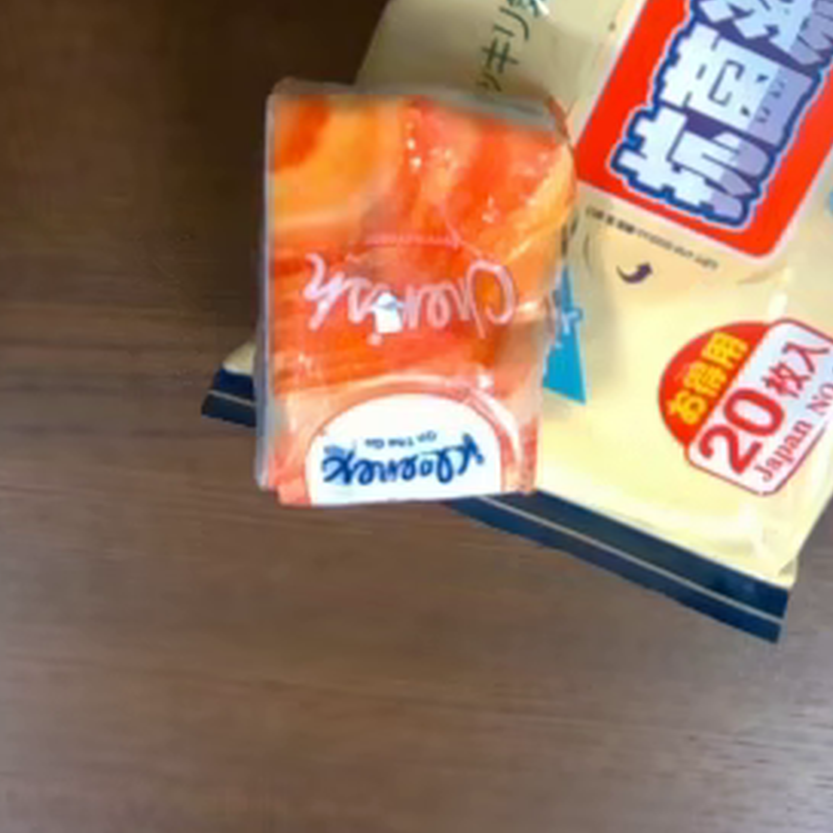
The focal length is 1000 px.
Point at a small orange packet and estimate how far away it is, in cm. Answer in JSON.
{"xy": [413, 288], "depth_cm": 17.1}
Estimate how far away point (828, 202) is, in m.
0.18
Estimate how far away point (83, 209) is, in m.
0.22
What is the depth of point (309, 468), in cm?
18.1
